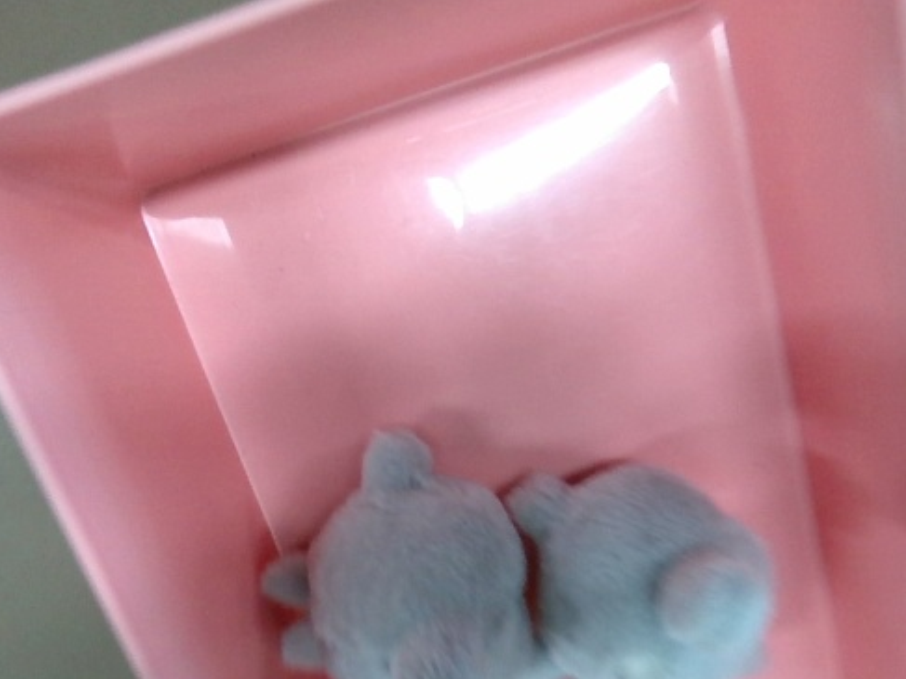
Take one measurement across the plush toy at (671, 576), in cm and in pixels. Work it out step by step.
Actual size ≈ 7.9 cm
Opposite edges: (541, 609), (765, 553)
Apparent size = √((765 - 541)² + (609 - 553)²) = 231 px
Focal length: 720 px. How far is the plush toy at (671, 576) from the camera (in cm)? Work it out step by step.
Distance from the camera = focal length · actual size / apparent size = 720 · 7.9 / 231 = 24.6 cm
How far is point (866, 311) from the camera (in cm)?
21.0
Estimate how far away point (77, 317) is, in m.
0.221
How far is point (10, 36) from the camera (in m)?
0.247
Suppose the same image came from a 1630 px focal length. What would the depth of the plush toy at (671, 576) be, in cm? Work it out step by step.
Distance from the camera = focal length · actual size / apparent size = 1630 · 7.9 / 231 = 55.7 cm
